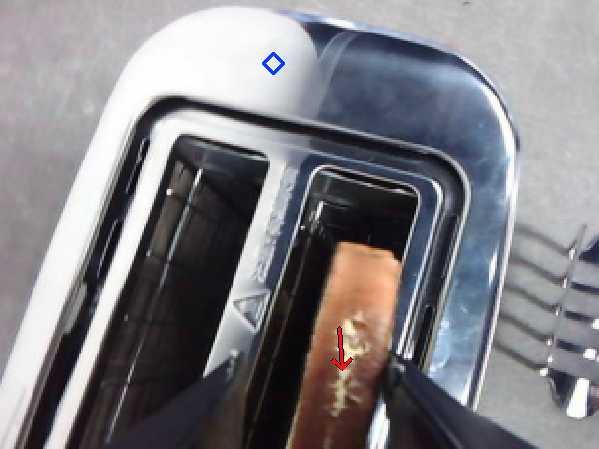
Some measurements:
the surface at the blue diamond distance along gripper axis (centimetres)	9.0
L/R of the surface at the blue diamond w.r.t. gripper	left
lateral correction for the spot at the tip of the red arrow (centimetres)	right 0.6
